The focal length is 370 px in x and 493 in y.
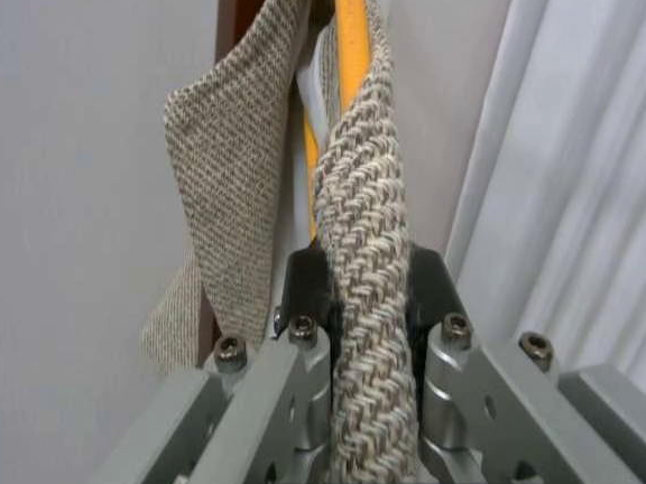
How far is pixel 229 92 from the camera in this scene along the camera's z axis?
15.4 cm

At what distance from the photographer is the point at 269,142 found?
0.551 ft

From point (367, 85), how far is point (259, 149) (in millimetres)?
63

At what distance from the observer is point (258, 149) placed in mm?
166

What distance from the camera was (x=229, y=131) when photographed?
0.160 m

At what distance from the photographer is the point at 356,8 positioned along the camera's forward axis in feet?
0.445

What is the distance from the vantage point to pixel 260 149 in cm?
16.7

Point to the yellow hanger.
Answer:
(351, 37)

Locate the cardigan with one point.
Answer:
(362, 317)

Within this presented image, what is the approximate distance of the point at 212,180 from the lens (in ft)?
0.538

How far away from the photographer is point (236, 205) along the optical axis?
17.0cm

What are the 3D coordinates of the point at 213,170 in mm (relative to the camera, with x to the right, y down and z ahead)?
(-49, -24, 163)

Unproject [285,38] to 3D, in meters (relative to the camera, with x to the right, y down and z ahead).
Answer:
(-0.016, -0.065, 0.155)

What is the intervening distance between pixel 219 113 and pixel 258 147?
0.066 feet
